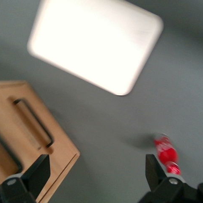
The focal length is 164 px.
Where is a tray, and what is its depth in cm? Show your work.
Location: (95, 42)
Endpoints: (38, 9), (146, 60)
Size in the image = √((146 - 38)² + (60 - 9)²) = 119 px
Actual size ≈ 40.7 cm
Distance = focal length × actual size / size in the image = 164 × 40.7 / 119 = 56.1 cm
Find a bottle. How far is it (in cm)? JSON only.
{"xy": [166, 154], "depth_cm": 44.6}
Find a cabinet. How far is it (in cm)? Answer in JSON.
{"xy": [6, 127], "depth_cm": 39.8}
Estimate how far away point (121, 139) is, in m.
0.581
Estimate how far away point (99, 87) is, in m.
0.562
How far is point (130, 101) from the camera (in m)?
0.553
